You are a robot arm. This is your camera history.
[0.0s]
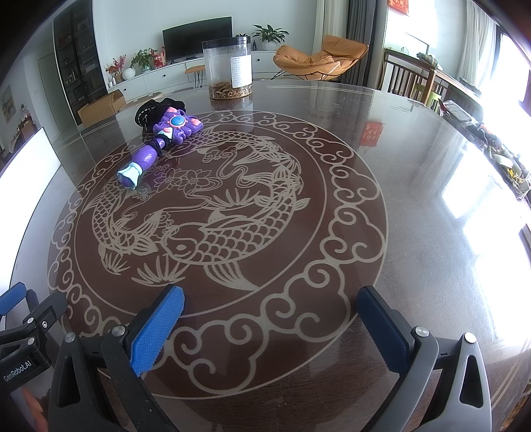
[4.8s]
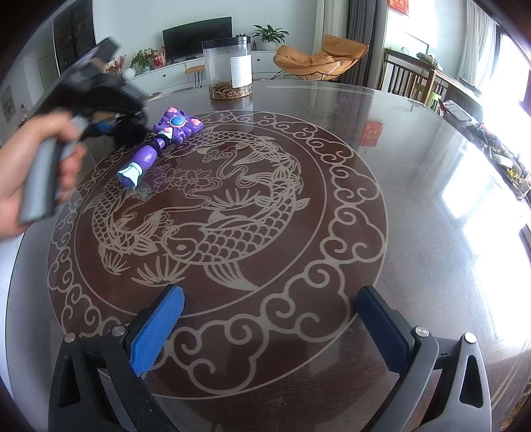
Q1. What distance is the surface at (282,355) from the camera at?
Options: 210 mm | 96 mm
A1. 96 mm

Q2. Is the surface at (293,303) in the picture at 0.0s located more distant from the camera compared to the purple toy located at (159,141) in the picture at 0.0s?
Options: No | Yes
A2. No

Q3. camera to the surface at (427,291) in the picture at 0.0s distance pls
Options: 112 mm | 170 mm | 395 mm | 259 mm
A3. 112 mm

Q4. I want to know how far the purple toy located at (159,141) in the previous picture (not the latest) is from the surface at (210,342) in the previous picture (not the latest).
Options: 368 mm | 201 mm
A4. 201 mm

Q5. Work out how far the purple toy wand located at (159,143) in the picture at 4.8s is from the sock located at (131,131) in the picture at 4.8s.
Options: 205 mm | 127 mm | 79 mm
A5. 79 mm

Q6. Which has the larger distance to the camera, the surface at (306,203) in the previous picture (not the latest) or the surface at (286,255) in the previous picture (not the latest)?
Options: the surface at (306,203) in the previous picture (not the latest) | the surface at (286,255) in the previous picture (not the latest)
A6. the surface at (306,203) in the previous picture (not the latest)

